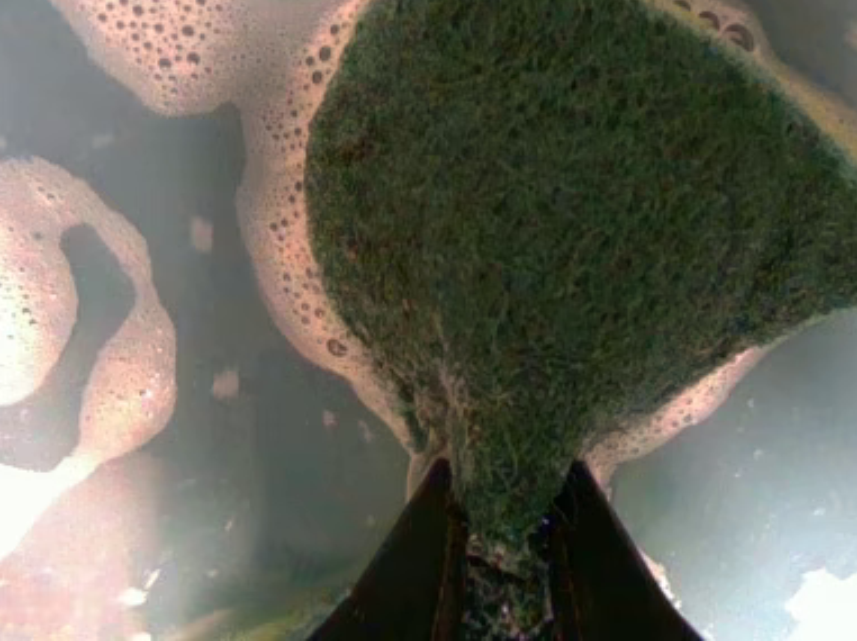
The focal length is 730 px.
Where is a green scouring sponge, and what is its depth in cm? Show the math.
Pixel: (594, 212)
Endpoints: (345, 320), (763, 69)
Size in the image = √((763 − 345)² + (320 − 69)²) = 488 px
Physical size ≈ 5.7 cm
Depth = focal length × physical size / size in the image = 730 × 5.7 / 488 = 8.5 cm
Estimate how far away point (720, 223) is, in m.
0.083
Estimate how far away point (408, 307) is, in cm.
8.5
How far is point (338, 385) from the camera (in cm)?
9.1
